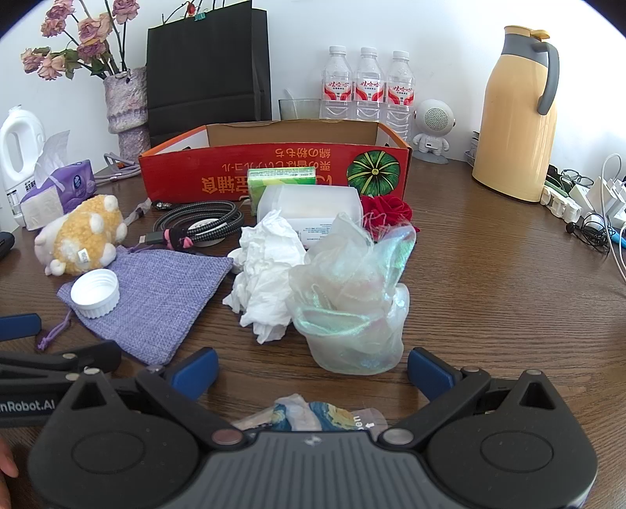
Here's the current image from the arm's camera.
Input: Measured from the camera, is the point at (202, 262) farther than the point at (247, 394)?
Output: Yes.
Input: Measured from the camera, is the point at (112, 354) farther than the point at (198, 165)?
Output: No.
Input: Measured from the camera, is the point at (297, 278) farther than the point at (369, 270)?
Output: Yes.
Input: The point at (277, 429) is how far from the camera in inches?
Output: 4.1
Input: How distant is the point at (369, 270) from the point at (202, 262) in inches?
Output: 5.8
Input: What is the Euclidean distance between the point at (198, 165) and the point at (112, 354) in inches?
Output: 9.6
